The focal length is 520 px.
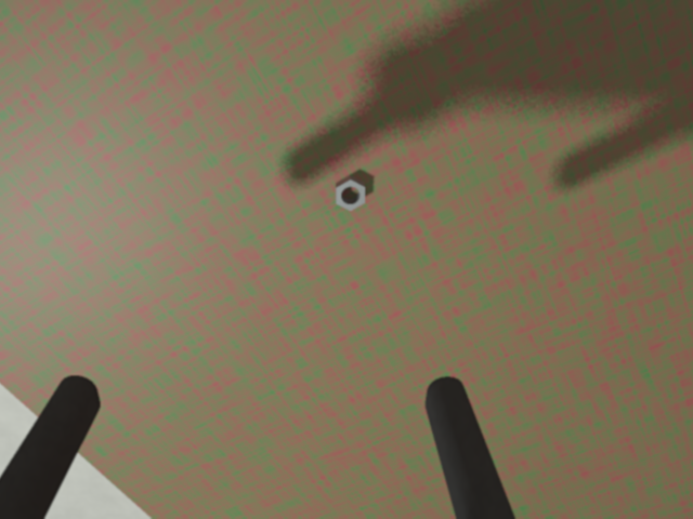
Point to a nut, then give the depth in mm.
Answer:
[354,201], 237 mm

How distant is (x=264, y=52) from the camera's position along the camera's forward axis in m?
0.209

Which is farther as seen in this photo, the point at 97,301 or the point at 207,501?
the point at 207,501

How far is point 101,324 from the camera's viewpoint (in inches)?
10.49

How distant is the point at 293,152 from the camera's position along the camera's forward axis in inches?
9.03

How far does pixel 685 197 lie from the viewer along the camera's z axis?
0.818 ft

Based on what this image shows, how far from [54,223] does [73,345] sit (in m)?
0.072

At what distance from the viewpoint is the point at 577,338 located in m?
0.285

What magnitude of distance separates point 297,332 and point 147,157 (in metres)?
0.115

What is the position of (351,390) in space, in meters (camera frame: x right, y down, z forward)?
(0.002, 0.074, 0.295)

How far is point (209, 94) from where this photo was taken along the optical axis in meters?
0.216

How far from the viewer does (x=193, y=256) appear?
25.1 cm

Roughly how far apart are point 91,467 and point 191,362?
110.4 centimetres

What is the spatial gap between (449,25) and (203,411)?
23.7 cm

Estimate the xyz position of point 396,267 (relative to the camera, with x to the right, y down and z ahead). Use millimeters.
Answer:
(24, 4, 259)

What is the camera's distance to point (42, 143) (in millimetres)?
221
